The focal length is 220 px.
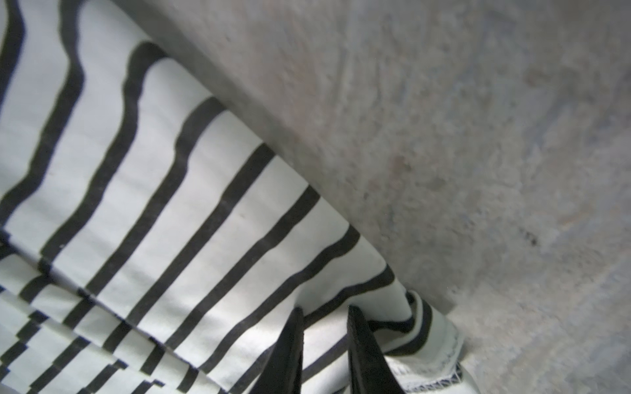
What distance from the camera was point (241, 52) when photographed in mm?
64

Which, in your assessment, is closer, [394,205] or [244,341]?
[394,205]

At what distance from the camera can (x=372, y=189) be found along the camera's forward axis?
76mm

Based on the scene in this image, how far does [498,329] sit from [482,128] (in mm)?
81

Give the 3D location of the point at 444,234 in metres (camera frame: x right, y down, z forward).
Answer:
(0.043, 0.014, 0.080)

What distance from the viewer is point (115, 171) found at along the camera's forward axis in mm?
71

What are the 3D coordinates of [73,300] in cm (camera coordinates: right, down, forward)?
(-10.4, 4.2, 9.2)

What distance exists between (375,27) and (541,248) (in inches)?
3.55

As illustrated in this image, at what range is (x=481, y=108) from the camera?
65 mm

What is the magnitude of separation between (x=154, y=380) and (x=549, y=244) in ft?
0.580

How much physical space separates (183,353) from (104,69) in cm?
11.0

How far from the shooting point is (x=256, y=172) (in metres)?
0.073

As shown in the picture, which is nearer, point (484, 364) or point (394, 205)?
point (394, 205)

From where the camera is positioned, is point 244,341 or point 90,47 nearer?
point 90,47

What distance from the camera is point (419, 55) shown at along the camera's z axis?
0.062 m

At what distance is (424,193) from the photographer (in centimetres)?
7.5

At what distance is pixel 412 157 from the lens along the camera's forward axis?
0.233ft
